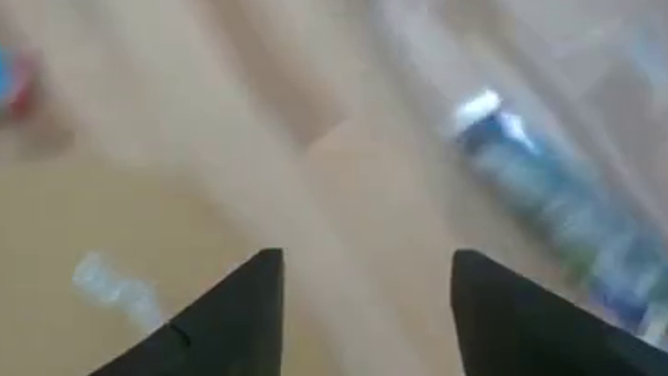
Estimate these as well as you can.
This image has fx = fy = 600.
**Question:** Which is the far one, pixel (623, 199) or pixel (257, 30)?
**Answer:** pixel (257, 30)

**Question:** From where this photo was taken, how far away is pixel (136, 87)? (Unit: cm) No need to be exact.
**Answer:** around 33 centimeters

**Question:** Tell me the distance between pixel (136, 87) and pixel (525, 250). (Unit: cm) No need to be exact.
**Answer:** around 22 centimeters

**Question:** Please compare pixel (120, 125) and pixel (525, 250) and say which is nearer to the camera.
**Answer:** pixel (525, 250)

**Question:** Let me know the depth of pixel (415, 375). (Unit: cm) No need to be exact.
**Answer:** around 28 centimeters

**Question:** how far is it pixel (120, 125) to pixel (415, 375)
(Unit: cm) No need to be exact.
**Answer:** around 21 centimeters

